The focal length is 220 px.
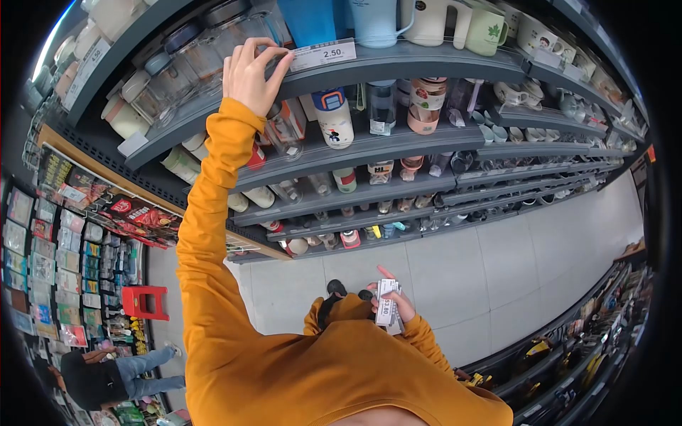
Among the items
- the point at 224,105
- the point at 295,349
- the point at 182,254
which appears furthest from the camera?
the point at 295,349

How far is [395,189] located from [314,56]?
623 millimetres

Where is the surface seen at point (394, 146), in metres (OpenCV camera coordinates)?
(0.165, -0.179, 0.510)

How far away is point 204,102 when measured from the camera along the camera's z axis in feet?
1.03

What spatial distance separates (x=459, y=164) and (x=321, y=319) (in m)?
0.72

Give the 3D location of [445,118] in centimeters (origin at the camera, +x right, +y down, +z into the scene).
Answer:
(31.7, -27.1, 48.8)

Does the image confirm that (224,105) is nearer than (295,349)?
Yes

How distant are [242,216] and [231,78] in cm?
66.9

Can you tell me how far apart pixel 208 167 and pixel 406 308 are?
44.3 cm

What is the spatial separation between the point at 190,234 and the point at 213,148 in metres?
0.13

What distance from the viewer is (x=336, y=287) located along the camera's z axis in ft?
4.85

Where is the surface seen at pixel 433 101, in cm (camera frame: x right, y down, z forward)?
(22.2, -24.7, 37.5)

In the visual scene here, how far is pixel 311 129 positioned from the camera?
1.826ft

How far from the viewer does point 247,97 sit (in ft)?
0.74

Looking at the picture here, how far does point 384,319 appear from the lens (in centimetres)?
42.5

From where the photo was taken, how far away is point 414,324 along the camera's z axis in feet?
1.34

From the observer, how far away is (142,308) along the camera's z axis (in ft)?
5.29

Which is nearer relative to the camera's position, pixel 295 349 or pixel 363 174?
pixel 295 349

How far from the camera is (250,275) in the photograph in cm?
160.5

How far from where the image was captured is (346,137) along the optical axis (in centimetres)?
48.0

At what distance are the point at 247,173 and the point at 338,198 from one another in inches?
15.30

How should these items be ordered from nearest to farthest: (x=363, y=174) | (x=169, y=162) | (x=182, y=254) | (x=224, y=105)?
(x=224, y=105), (x=182, y=254), (x=169, y=162), (x=363, y=174)
